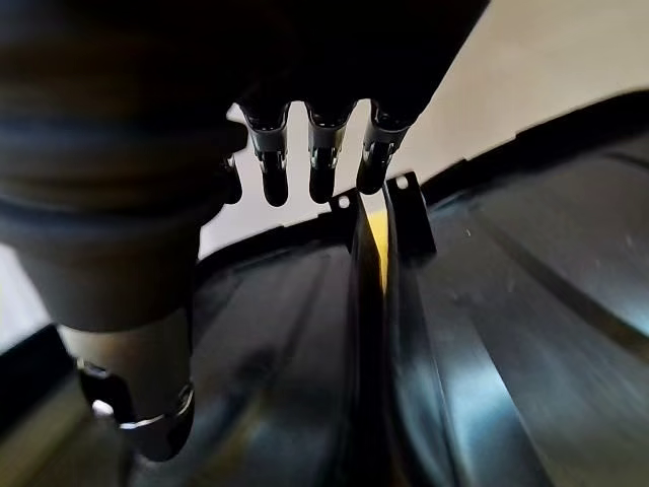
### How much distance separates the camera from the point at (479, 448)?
12 cm

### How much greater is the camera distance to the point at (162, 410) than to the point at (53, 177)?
4 cm

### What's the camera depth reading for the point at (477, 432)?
13 cm

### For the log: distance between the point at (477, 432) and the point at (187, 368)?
11 cm

